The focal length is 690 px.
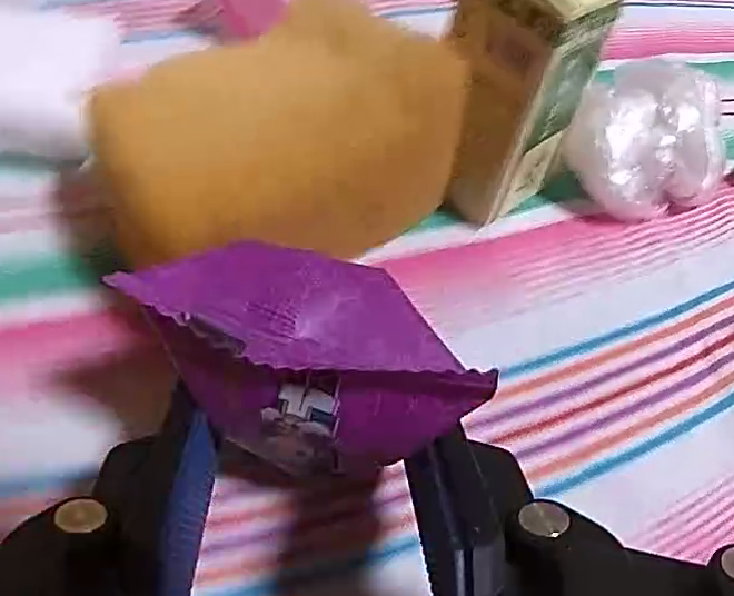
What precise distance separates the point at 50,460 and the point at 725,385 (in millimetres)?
165

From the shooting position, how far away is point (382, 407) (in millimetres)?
94

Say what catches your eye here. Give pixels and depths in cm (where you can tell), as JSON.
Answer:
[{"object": "upright green box", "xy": [529, 75], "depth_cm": 14.6}, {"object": "yellow sponge", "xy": [268, 141], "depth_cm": 13.1}, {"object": "crumpled clear plastic ball", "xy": [646, 141]}, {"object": "purple snack packet", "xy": [313, 364], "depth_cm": 8.9}]

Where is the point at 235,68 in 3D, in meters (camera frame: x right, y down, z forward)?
(-0.029, -0.050, 0.143)

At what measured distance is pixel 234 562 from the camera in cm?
12.1

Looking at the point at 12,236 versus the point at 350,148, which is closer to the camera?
the point at 350,148

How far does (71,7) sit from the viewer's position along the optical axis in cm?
21.8

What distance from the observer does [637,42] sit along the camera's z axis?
0.267m

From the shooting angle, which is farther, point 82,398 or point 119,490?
point 82,398

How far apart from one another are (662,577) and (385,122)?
0.100m

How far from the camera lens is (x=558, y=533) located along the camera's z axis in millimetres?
78

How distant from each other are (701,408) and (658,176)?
0.071 metres

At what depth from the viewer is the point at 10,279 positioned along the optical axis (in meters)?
0.147

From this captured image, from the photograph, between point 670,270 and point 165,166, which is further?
point 670,270

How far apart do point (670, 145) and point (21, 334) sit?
183 millimetres

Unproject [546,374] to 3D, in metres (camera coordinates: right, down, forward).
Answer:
(0.043, 0.019, 0.161)

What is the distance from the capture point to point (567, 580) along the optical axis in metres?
0.070

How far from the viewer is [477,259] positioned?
0.180m
